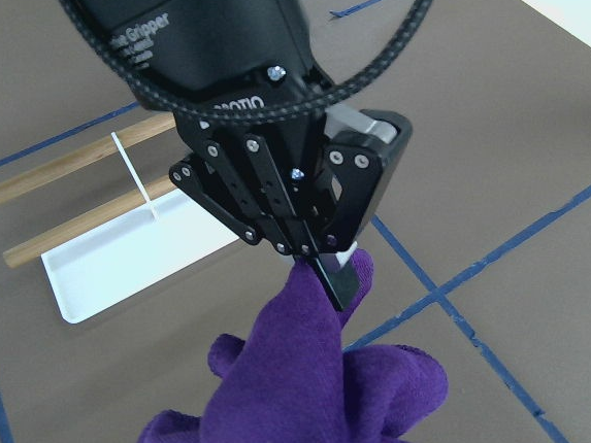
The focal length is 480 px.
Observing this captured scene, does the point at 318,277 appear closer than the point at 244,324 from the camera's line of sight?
Yes

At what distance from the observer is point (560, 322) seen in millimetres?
451

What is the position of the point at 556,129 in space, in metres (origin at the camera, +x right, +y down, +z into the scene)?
(0.310, -0.110, 0.572)

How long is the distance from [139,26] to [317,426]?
0.14 meters

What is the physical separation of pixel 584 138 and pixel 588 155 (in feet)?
0.08

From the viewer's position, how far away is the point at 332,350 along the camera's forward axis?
0.545ft

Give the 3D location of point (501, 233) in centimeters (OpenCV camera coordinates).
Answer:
(21.4, 1.2, 50.1)

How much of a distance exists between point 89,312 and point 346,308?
336mm

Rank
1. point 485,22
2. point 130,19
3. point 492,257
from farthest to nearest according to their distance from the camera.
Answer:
1. point 485,22
2. point 492,257
3. point 130,19

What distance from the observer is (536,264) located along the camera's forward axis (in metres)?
0.48

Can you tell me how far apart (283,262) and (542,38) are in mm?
487

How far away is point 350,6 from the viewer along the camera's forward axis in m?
0.70

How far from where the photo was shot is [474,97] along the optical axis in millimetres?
601

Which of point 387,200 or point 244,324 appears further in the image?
point 387,200

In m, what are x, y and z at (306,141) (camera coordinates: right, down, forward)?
(0.004, -0.029, 0.175)

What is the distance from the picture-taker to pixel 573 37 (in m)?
0.66

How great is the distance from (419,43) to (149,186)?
17.29 inches

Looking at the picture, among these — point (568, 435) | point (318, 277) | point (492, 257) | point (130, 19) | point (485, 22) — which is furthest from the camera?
point (485, 22)

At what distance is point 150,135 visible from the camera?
0.41m

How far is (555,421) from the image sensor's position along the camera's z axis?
40.7 cm

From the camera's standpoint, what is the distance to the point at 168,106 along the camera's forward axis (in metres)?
0.17

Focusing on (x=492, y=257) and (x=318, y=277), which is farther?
(x=492, y=257)

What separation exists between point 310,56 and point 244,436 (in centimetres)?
12.4
